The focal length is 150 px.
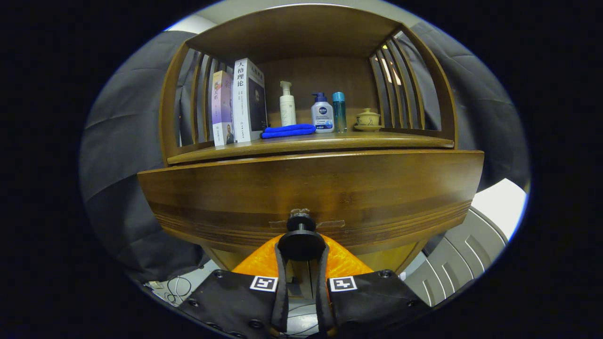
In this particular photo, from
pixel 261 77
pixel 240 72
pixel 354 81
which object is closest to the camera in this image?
pixel 240 72

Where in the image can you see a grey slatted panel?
(461, 256)

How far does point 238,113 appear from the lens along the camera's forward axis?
311mm

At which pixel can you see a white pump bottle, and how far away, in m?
(287, 104), 0.393 m

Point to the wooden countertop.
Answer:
[377,139]

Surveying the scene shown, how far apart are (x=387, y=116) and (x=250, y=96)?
420mm

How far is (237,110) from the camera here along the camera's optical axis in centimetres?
30.8

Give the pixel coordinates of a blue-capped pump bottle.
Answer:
[322, 115]

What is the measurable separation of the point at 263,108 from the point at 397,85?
0.411 m

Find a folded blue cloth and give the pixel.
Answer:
(288, 130)

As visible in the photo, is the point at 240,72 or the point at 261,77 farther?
the point at 261,77

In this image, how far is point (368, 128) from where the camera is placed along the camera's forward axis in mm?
404

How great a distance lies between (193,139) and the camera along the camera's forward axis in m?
0.295

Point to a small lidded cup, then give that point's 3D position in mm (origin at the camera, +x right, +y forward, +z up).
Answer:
(368, 118), at (183, 393, 189)

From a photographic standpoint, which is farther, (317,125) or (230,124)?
(317,125)

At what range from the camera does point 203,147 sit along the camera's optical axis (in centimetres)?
32.8

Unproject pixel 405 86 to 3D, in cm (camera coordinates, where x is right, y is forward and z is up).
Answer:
(25.4, 26.0, 25.7)

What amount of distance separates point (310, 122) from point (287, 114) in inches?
4.89

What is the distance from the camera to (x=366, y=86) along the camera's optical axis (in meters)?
0.445

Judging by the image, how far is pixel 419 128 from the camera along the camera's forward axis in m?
0.261

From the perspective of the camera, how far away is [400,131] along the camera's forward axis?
0.348 metres

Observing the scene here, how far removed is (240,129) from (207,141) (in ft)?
0.368

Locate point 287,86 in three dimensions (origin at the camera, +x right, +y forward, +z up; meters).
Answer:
(-0.053, 0.383, 0.304)
